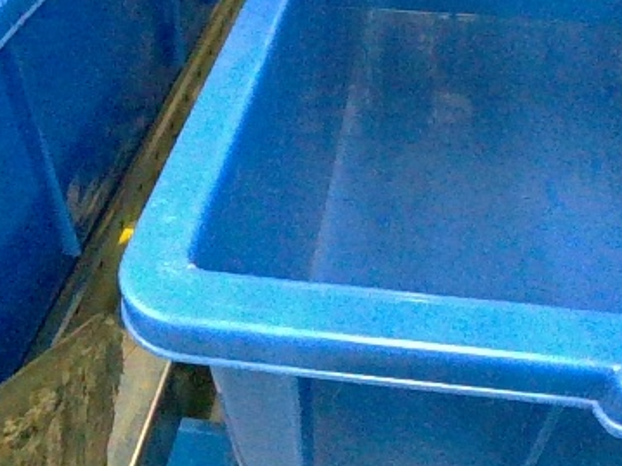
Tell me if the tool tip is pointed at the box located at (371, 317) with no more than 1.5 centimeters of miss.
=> Nope.
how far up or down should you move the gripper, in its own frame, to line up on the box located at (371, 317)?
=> Down 32 millimeters.
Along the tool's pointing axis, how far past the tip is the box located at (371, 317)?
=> 41 millimeters.
